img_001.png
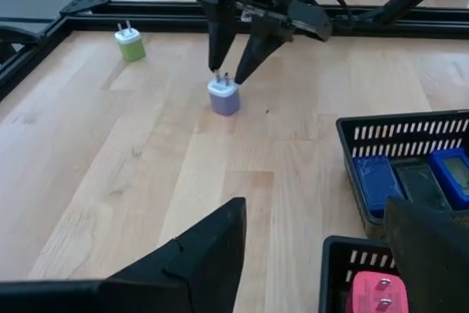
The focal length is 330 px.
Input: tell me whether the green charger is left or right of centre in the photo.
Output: left
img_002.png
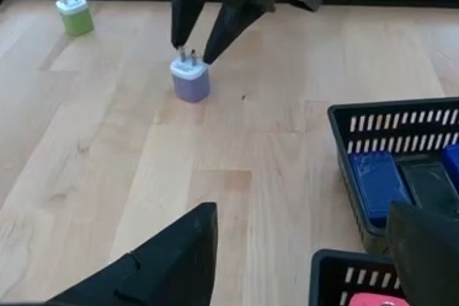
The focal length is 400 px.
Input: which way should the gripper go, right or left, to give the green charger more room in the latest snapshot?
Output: right
